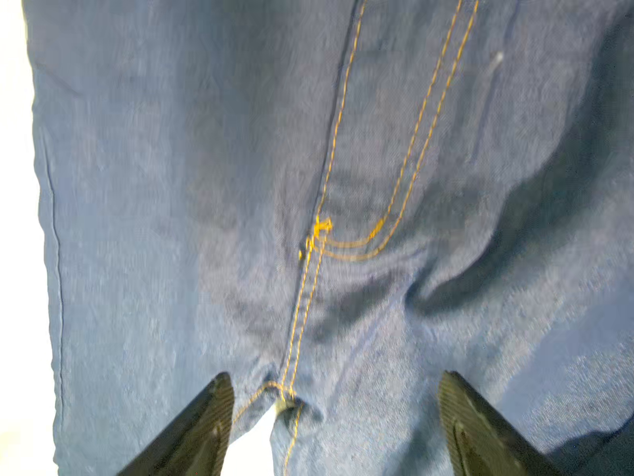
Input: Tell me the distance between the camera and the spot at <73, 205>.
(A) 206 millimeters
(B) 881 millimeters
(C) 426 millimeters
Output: A
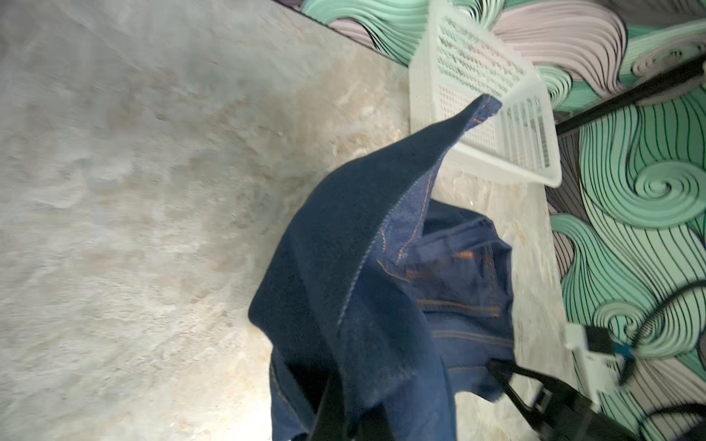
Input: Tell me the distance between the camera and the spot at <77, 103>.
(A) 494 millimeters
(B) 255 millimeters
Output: B
